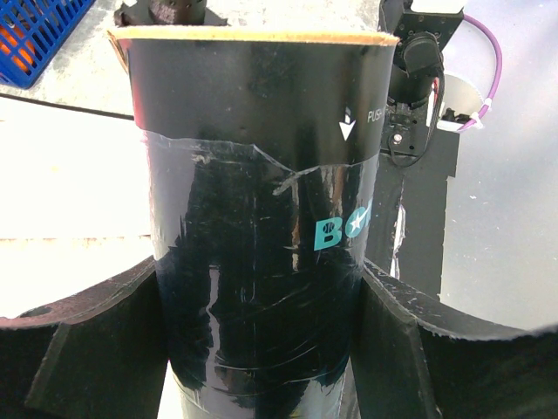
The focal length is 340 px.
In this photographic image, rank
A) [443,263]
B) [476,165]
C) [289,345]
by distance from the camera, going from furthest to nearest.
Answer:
[476,165], [443,263], [289,345]

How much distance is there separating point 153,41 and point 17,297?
1.456 ft

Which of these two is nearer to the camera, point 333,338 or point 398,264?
point 333,338

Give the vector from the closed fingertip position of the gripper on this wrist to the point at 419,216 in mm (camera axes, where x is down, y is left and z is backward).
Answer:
(-12, -172, -248)

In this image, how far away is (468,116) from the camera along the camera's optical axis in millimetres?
448

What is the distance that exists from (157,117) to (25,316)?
0.172 ft

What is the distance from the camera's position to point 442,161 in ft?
1.392

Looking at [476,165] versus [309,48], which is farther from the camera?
[476,165]

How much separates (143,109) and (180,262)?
3.7 cm

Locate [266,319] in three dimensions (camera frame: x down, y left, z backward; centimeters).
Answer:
(2.7, 0.3, -8.5)

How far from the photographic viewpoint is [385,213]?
1.317ft

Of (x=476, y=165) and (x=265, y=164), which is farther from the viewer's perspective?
(x=476, y=165)

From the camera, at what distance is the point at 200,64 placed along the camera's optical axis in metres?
0.063

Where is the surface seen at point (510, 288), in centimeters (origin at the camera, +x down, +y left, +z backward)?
(8.2, -25.0, -36.3)

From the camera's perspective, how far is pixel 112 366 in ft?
0.270

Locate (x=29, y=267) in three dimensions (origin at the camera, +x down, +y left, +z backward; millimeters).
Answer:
(66, 295, -401)

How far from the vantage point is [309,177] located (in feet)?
0.236

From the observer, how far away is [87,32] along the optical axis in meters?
0.550

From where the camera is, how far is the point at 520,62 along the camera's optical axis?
1.576 ft

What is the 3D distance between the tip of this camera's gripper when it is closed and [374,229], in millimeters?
273

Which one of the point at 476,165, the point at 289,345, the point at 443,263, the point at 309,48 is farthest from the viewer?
the point at 476,165

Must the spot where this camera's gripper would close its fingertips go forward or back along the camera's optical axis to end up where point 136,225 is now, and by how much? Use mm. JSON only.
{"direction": "forward", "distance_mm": 239}

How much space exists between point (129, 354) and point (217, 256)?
4.1cm

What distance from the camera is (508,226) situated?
389 millimetres

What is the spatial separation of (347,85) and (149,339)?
92mm

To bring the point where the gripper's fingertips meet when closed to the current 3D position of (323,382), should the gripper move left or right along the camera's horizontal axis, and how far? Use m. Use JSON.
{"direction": "right", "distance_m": 0.020}
